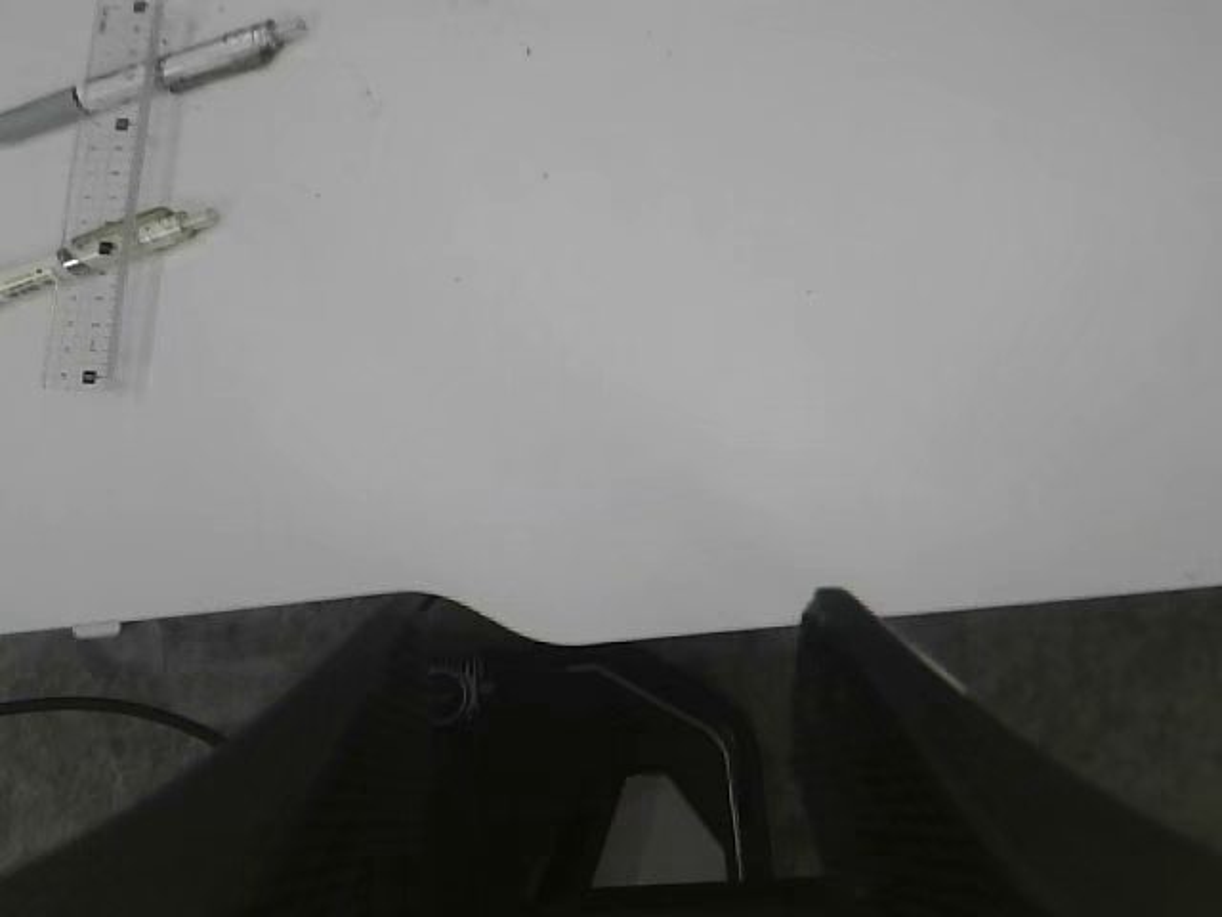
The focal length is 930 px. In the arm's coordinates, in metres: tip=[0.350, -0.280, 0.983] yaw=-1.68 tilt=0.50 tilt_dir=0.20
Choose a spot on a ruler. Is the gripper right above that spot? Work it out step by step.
Ruler: at (111, 142)
Going straight down, the gripper lands at: (692, 523)
Offset right in the image ≈ -0.223 m
Offset up in the image ≈ 0.147 m
Image right, in the arm's axes = (cos(yaw), sin(yaw)) = (cos(-1.68), sin(-1.68)) = (-0.109, -0.994)
Image up, in the arm's axes = (-sin(yaw), cos(yaw)) = (0.994, -0.109)
Move = offset right × image right + offset up × image up = -0.223 × (-0.109, -0.994) + 0.147 × (0.994, -0.109) = (0.170, 0.206) m
New position = tip + move = (0.350, -0.280) + (0.170, 0.206) = (0.520, -0.074) m
Distance to move = √(0.170² + 0.206²) = 0.267 m
Lined up (within 0.02 m)? 0.267 ≥ 0.02, so no
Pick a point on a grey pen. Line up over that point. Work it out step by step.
Grey pen: at (243, 48)
Going straight down, the gripper lands at: (692, 523)
Offset right in the image ≈ -0.174 m
Offset up in the image ≈ 0.184 m
Image right, in the arm's axes = (cos(yaw), sin(yaw)) = (cos(-1.68), sin(-1.68)) = (-0.109, -0.994)
Image up, in the arm's axes = (-sin(yaw), cos(yaw)) = (0.994, -0.109)
Move = offset right × image right + offset up × image up = -0.174 × (-0.109, -0.994) + 0.184 × (0.994, -0.109) = (0.202, 0.153) m
New position = tip + move = (0.350, -0.280) + (0.202, 0.153) = (0.552, -0.127) m
Distance to move = √(0.202² + 0.153²) = 0.253 m
Already lined up (within 0.02 m)? 0.253 ≥ 0.02, so no
